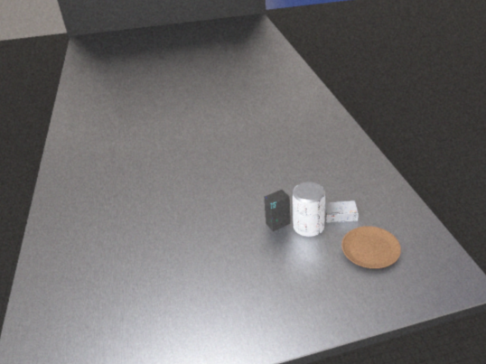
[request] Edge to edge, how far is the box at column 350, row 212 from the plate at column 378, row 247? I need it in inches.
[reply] 1.3 in.
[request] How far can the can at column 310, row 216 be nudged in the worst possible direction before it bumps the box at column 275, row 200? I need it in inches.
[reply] 0.3 in.
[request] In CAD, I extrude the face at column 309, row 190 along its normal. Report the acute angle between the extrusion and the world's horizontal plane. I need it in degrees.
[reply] 90°.
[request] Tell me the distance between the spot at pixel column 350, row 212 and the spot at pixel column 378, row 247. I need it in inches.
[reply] 4.4 in.
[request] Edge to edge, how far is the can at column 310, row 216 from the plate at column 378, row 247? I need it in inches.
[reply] 2.2 in.
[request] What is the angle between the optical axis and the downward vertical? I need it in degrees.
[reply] 53°.
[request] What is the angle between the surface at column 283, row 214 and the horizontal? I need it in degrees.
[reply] 90°.
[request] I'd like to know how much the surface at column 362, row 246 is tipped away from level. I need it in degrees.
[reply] 0°.
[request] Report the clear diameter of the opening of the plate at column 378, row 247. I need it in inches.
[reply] 4.9 in.
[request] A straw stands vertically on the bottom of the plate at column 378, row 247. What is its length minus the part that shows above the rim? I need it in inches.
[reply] 0.3 in.
